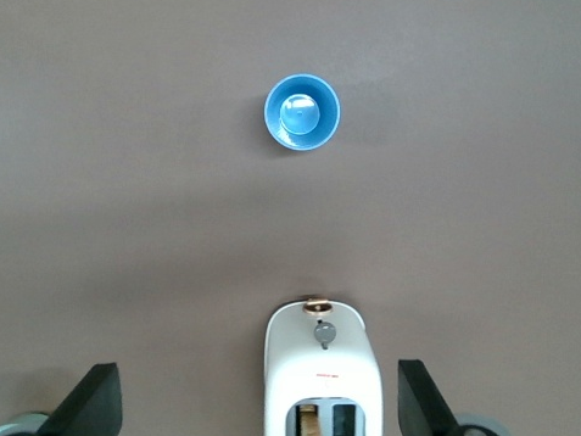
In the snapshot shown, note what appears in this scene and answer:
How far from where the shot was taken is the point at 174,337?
26.86 inches

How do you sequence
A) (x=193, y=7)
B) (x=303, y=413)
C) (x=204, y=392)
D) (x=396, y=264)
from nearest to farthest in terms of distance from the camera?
1. (x=303, y=413)
2. (x=193, y=7)
3. (x=396, y=264)
4. (x=204, y=392)

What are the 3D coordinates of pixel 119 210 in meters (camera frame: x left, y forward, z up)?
(0.232, 0.642, 0.011)

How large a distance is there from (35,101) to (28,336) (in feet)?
1.100

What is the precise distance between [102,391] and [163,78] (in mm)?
531

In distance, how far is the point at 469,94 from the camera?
0.605 metres

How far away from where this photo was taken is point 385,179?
24.83 inches

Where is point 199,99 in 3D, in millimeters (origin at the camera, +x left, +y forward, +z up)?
(119, 609, 155)

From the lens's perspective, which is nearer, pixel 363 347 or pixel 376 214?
pixel 363 347

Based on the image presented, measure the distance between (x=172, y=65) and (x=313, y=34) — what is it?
186 mm

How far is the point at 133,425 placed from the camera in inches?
28.07

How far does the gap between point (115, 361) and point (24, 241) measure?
212 millimetres

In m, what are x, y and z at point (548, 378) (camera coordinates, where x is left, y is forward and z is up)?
(-0.377, 0.692, -0.234)

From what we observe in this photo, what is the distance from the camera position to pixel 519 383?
69.4cm

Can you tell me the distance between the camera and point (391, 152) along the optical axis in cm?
62.3

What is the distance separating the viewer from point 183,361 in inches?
27.16

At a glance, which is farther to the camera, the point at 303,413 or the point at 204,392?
the point at 204,392

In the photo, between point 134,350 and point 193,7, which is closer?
point 193,7

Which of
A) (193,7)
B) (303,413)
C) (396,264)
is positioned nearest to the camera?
(303,413)

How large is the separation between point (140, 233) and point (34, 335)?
0.223 metres

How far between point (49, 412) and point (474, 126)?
0.734 m

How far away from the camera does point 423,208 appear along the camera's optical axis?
63.9cm

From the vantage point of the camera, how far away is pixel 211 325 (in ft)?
2.224
